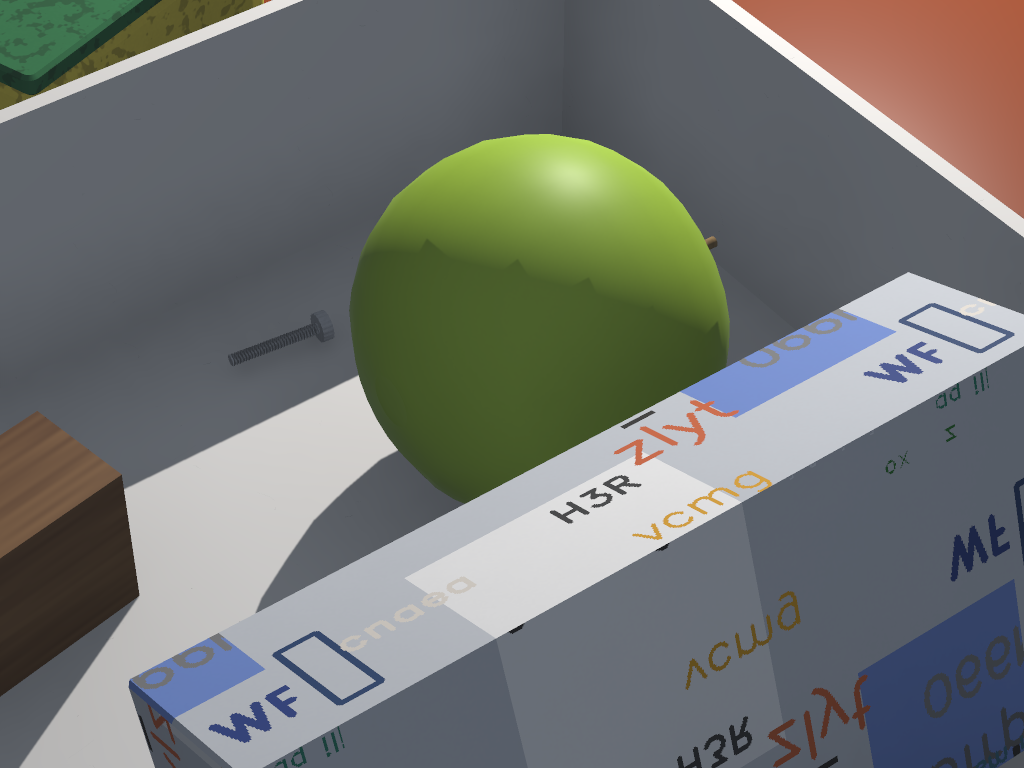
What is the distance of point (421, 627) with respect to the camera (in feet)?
1.378

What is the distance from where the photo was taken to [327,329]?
59.4 centimetres

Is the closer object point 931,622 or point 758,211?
point 931,622

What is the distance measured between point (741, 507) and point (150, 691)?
0.341ft

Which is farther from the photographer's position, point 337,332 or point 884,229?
point 337,332

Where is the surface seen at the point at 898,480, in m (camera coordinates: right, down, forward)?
(0.069, 0.017, 0.454)

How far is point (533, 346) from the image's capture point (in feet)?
1.645

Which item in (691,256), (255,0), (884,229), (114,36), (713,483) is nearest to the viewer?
(713,483)

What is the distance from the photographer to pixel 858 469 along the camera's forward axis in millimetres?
448

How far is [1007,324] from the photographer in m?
0.471

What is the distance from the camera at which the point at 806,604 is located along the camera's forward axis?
450 mm

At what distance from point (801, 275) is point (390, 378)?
117 millimetres

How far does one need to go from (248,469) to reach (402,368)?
6.7 centimetres

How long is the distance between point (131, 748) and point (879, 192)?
0.197 m

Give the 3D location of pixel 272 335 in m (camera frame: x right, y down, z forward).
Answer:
(-0.056, -0.011, 0.600)

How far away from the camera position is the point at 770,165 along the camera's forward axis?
0.581m

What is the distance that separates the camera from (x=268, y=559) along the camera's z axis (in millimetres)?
549

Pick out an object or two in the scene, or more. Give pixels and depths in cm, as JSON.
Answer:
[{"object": "bolt", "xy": [315, 328], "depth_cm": 59.5}]
